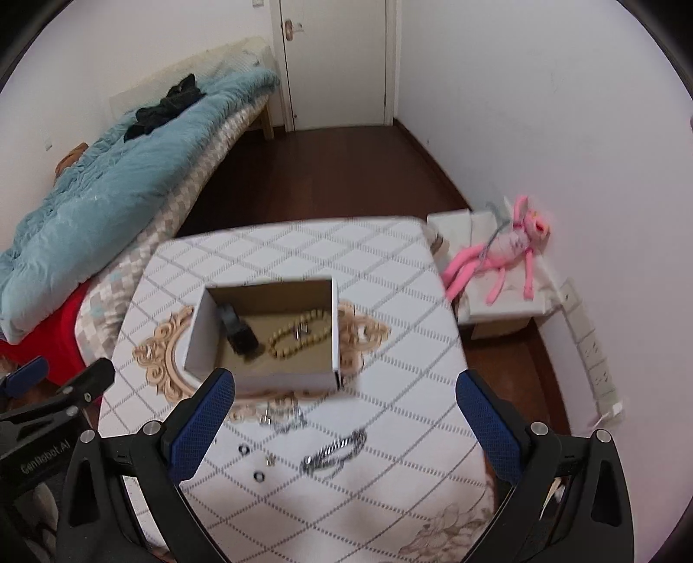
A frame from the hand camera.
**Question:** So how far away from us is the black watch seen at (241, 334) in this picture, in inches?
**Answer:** 12.1 in.

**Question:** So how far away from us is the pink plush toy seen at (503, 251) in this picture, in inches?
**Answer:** 27.6 in.

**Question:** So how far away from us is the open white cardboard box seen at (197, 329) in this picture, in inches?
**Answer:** 11.5 in.

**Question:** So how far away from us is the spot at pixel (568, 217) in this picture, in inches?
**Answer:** 20.5 in.

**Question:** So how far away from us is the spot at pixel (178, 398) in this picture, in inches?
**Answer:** 11.6 in.

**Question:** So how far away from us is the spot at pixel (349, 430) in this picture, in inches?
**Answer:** 11.0 in.

